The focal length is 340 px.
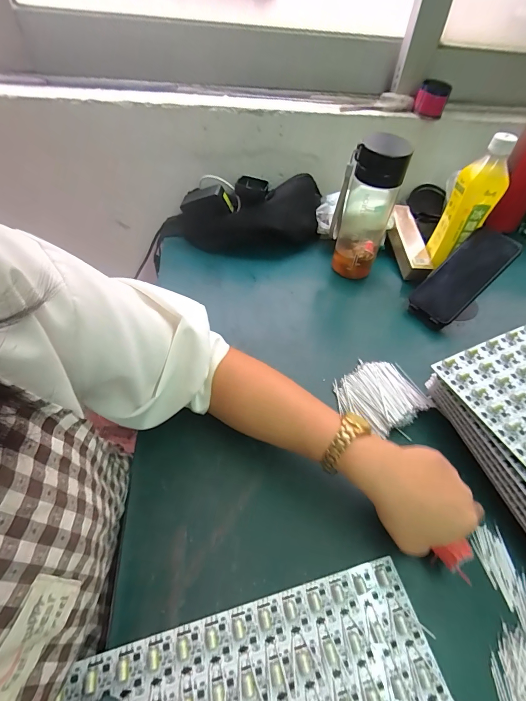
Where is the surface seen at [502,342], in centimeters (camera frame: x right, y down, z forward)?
(29.4, -0.9, 40.2)

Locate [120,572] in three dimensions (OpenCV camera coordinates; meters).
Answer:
(-0.126, 0.198, 0.299)

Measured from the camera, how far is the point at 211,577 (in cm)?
29.6

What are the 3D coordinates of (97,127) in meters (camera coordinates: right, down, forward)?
(-0.289, -0.391, 0.626)

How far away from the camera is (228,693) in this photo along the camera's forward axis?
0.802 feet

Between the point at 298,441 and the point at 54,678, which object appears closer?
the point at 54,678

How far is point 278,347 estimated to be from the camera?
0.512 meters

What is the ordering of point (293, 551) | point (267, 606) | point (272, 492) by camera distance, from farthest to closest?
point (272, 492) → point (293, 551) → point (267, 606)

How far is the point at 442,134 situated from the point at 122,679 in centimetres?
86.0

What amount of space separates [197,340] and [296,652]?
26.7 centimetres

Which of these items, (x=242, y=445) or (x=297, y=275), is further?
(x=297, y=275)

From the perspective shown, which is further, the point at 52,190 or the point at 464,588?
the point at 52,190

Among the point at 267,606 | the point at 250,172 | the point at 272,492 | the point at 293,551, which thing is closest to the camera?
the point at 267,606

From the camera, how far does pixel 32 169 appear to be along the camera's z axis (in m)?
0.657

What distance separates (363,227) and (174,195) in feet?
1.264

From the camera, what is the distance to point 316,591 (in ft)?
0.948

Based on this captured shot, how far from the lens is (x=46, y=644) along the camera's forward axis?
0.192 meters

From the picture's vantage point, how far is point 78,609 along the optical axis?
212 millimetres

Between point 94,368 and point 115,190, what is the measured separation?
0.590 meters

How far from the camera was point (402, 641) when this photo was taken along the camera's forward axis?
0.876 feet

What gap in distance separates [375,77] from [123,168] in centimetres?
51.7

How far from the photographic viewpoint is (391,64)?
0.631 metres

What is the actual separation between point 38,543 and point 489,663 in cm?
35.6
